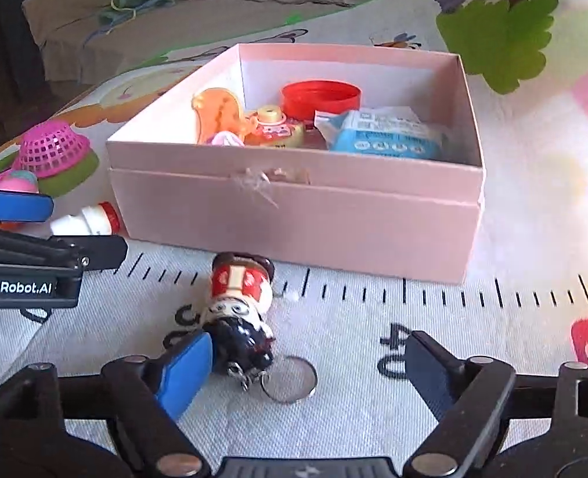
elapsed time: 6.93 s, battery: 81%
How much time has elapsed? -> 6.93 s
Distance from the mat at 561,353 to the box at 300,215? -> 14.2 cm
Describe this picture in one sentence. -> A robot gripper is positioned over a small figurine keychain lying on a printed mat, in front of an open pink box holding several colourful items.
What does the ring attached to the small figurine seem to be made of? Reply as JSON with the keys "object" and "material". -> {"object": "ring", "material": "metal"}
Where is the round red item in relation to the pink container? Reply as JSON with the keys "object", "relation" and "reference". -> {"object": "round red item", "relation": "in", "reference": "pink container"}
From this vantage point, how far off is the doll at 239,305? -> 17.5 cm
